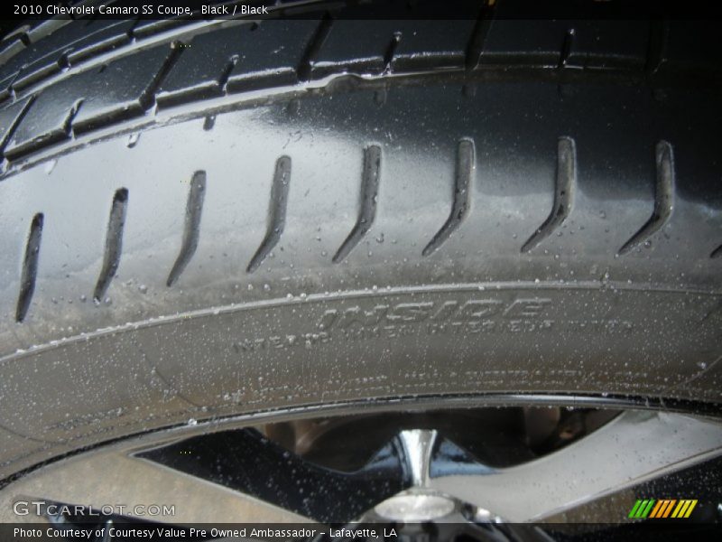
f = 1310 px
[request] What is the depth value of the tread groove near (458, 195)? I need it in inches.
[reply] ~17.0 in
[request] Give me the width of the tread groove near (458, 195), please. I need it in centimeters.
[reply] ~0.5 cm
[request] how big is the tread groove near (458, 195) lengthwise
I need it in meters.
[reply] ~0.040 m
